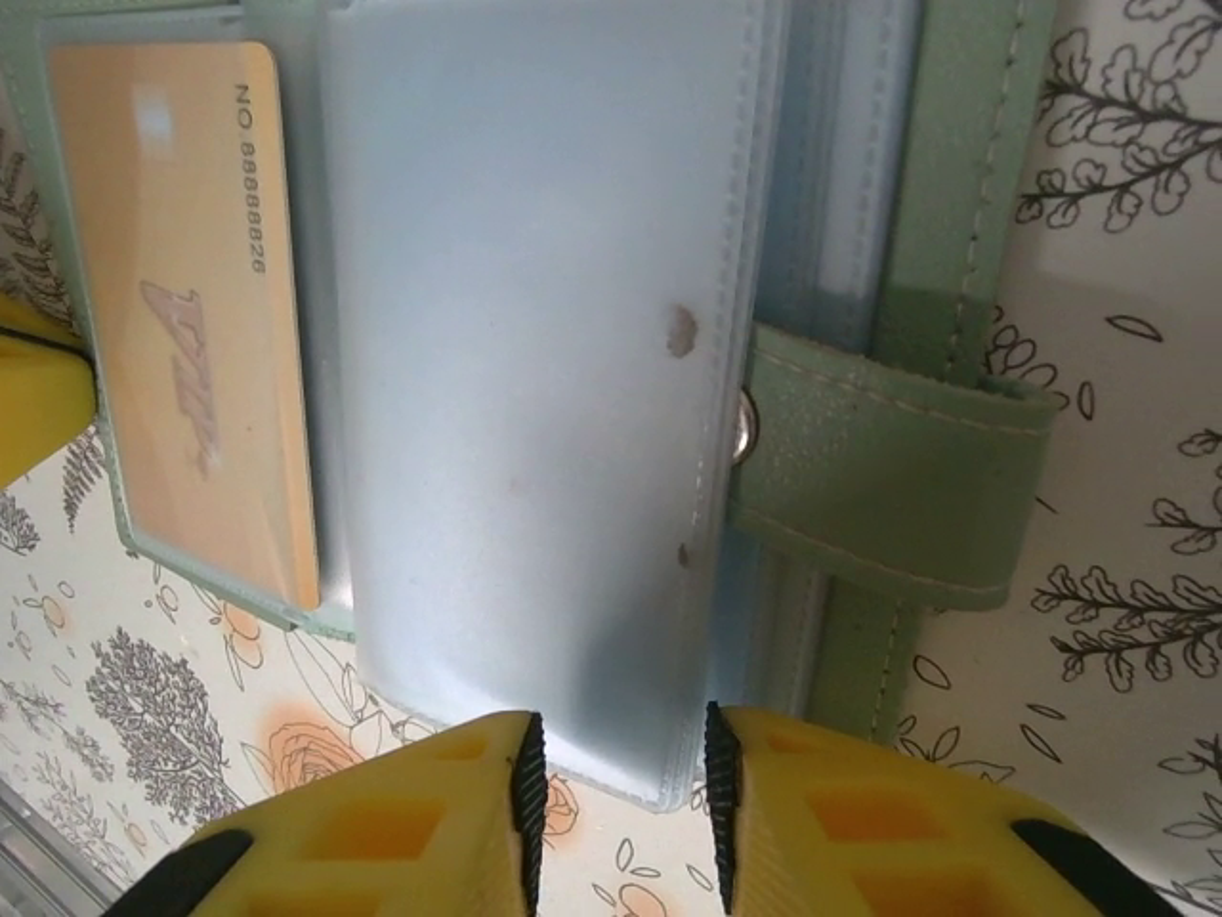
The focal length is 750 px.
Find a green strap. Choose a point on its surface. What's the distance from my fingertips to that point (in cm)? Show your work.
Where the fingertips would meet: at (626, 742), depth ≈ 9.3 cm
Green strap: at (909, 497), depth ≈ 7.4 cm
Forward = object depth - fingertip depth = 7.4 - 9.3 = -1.9 cm
Right of the fingertips ≈ 2.8 cm
Down from the fingertips ≈ -3.2 cm
Total distance = sqrt(forward^2 + right^2 + down^2) = sqrt((-1.9)^2 + 2.8^2 + (-3.2)^2) = 4.7 cm
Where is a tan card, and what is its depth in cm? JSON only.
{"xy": [167, 125], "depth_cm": 11.0}
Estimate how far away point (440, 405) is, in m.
0.10
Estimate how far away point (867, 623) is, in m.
0.09
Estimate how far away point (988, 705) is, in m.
0.09
